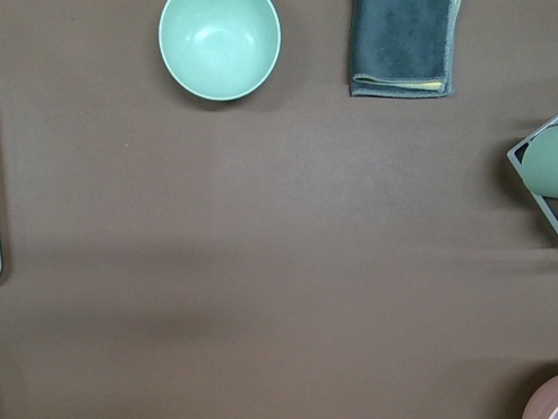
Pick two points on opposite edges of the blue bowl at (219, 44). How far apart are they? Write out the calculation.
True size ~ 13.2 cm
Opposite edges: (161, 50), (279, 50)
Size in pixels = 279 - 161 = 118 px
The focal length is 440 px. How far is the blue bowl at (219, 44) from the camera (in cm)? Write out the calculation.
Depth = focal length * true size / size in pixels = 440 * 13.2 / 118 = 49.2 cm
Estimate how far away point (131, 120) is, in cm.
54.4
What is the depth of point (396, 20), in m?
0.51
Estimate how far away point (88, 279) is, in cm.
57.7
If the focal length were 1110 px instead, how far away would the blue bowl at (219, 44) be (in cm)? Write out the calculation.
Depth = focal length * true size / size in pixels = 1110 * 13.2 / 118 = 124.2 cm
